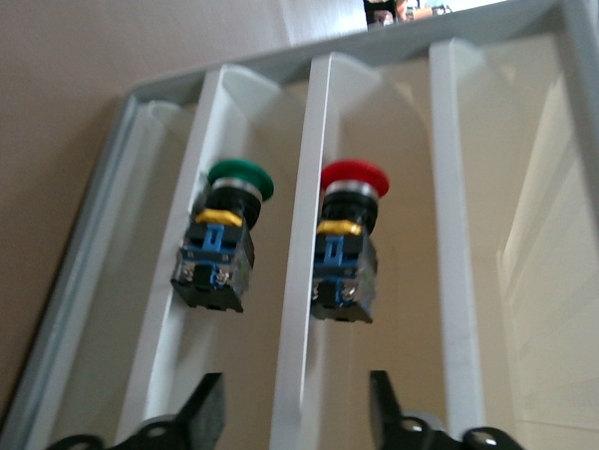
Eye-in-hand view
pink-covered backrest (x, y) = not found
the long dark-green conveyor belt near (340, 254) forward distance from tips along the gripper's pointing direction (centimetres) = not visible
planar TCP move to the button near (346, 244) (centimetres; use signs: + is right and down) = (2.2, -6.0)
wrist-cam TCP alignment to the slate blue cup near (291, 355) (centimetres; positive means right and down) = can't see any slate blue cup
